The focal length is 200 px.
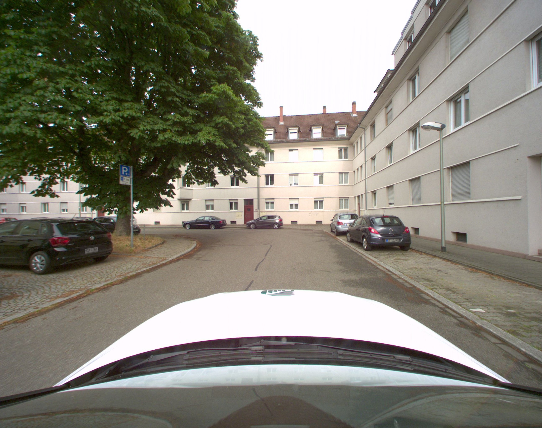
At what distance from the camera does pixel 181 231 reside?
760 inches

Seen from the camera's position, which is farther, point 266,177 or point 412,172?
point 266,177

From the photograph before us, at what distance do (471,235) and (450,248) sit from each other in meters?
1.02

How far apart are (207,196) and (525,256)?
26253mm

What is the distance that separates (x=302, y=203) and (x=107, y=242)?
20.6 meters

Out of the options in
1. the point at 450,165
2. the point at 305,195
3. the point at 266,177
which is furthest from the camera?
the point at 266,177

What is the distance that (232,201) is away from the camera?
26.2 metres

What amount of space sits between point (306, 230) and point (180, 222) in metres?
17.3

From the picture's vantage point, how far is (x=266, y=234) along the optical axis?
14.8 m

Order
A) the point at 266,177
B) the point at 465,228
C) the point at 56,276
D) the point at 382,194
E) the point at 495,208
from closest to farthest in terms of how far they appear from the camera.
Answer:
the point at 56,276 → the point at 495,208 → the point at 465,228 → the point at 382,194 → the point at 266,177

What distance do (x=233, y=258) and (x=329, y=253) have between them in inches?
143

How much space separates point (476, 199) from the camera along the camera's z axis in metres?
7.56

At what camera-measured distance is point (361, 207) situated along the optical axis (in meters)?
21.4

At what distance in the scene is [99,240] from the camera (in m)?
6.28

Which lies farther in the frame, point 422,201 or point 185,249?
point 422,201

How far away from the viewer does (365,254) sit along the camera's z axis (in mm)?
7427

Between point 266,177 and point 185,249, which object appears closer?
point 185,249

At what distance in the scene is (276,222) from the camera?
69.7 feet

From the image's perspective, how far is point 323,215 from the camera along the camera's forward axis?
2472cm

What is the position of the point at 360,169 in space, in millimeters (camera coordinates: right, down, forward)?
(9086, -4513, 21580)

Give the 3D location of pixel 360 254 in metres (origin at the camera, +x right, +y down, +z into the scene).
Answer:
(3.20, 1.54, 7.59)

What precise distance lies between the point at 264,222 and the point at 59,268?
53.9 feet

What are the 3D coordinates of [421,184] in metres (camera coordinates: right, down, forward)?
(7.93, -1.49, 10.96)
